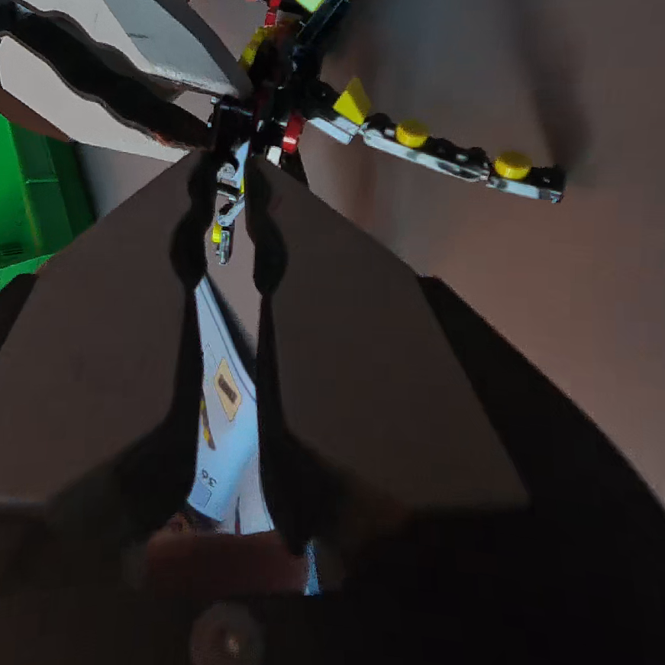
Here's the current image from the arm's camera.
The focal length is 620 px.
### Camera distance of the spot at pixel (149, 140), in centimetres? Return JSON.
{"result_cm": 15.6}

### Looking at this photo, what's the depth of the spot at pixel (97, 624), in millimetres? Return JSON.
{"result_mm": 54}

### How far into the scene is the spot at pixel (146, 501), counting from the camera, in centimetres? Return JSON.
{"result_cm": 7.4}

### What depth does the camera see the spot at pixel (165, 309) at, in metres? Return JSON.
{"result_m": 0.088}

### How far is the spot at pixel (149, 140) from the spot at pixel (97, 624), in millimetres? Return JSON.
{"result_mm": 131}

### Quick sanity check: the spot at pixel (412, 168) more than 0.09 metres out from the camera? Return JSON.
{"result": true}

